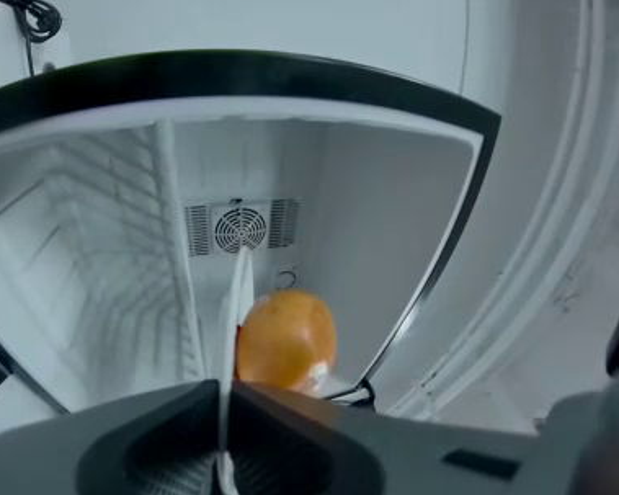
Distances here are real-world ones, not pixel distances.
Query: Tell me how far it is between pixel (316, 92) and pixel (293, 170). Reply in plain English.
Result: The vector from pixel (316, 92) to pixel (293, 170) has a length of 24.8 centimetres.
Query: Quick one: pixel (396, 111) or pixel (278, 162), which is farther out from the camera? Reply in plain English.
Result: Out of pixel (278, 162) and pixel (396, 111), the one further from the camera is pixel (278, 162).
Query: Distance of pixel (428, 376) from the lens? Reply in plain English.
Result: In this image, the depth of pixel (428, 376) is roughly 197.6 centimetres.
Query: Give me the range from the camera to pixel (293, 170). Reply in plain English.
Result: Pixel (293, 170) appears at a camera distance of 36.5 centimetres.
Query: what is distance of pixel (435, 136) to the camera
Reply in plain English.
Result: The camera's distance to pixel (435, 136) comes out to 21.9 centimetres.
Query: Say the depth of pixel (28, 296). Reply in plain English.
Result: From the look of it, pixel (28, 296) is 13.5 centimetres from the camera.
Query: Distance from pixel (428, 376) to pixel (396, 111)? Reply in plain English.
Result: The distance of pixel (396, 111) from pixel (428, 376) is about 237.2 centimetres.
